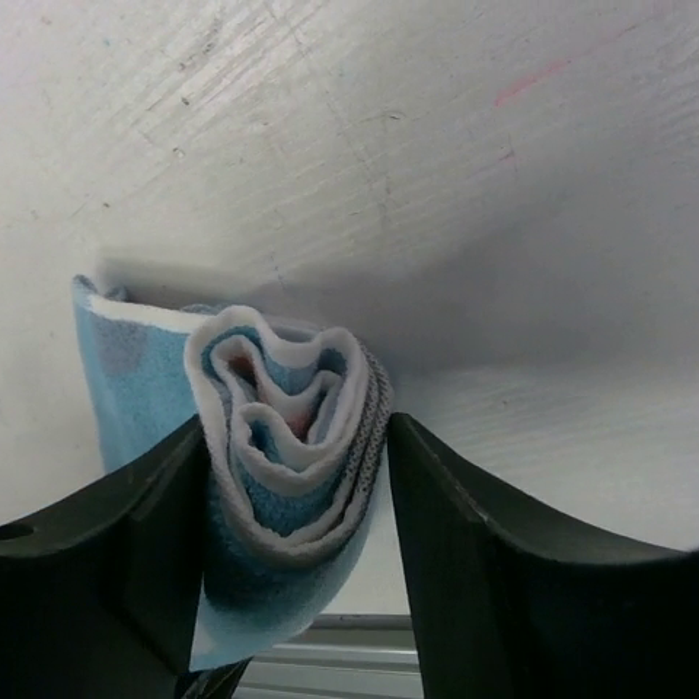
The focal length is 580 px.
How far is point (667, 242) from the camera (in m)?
0.118
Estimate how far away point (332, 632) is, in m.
0.278
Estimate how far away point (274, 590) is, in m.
0.129
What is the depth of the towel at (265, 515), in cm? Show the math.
True size ≈ 8.5 cm
Endpoints: (223, 309), (290, 636)
Apparent size = √((290 − 223)² + (636 − 309)²) = 334 px
Depth = focal length × true size / apparent size = 580 × 8.5 / 334 = 14.8 cm
